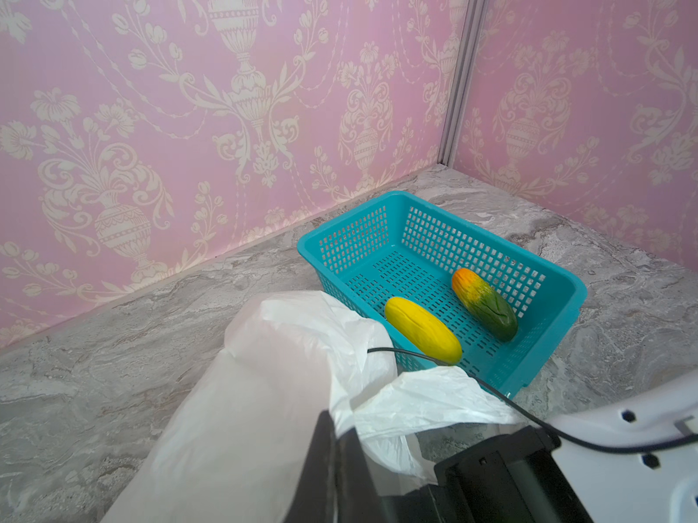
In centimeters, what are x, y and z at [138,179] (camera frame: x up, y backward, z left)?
(13.1, -48.4, 35.9)

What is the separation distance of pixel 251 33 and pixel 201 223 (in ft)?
1.10

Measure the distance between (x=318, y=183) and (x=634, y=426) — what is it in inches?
25.91

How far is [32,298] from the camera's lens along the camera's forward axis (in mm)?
474

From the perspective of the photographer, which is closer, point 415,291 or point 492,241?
point 492,241

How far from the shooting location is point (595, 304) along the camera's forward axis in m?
0.52

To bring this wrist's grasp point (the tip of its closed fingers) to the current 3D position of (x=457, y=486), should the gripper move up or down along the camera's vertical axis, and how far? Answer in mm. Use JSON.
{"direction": "down", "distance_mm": 82}

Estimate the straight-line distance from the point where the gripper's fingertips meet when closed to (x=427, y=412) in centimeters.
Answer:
6.4

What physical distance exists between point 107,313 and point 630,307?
910 mm

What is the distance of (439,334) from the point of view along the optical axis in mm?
421

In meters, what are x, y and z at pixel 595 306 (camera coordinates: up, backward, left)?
(-0.071, -0.520, -0.417)

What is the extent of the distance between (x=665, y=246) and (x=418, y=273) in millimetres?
539

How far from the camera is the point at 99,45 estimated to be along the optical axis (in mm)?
380

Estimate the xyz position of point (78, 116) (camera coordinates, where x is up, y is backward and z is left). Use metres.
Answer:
(0.195, -0.402, 0.390)

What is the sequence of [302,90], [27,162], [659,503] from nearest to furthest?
[659,503]
[27,162]
[302,90]

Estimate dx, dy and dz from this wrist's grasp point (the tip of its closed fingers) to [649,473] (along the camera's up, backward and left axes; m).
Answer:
(-0.043, -0.050, -0.144)

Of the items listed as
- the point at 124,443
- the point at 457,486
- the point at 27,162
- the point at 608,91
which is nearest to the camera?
the point at 457,486

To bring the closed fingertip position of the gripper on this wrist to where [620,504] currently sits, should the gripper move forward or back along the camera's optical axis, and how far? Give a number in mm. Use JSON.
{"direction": "forward", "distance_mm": 50}

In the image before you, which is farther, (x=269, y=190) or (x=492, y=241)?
(x=269, y=190)

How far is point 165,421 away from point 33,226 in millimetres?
350

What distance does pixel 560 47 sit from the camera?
2.134 ft

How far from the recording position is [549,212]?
0.72m

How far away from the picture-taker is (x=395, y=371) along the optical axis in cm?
15.7

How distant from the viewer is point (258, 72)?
516 mm

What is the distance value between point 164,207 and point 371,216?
1.274 feet

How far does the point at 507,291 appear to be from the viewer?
1.609ft

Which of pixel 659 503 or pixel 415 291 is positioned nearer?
pixel 659 503
